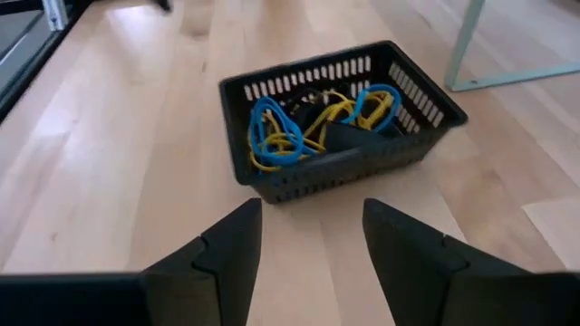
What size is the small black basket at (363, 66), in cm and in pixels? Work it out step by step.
Real span: about 15.7 cm
Opposite edges: (230, 146), (443, 92)
Apparent span = sqrt((443 - 230)^2 + (146 - 92)^2) = 220 px
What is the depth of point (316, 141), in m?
0.24
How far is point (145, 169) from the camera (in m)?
0.26
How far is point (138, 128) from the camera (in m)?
0.30
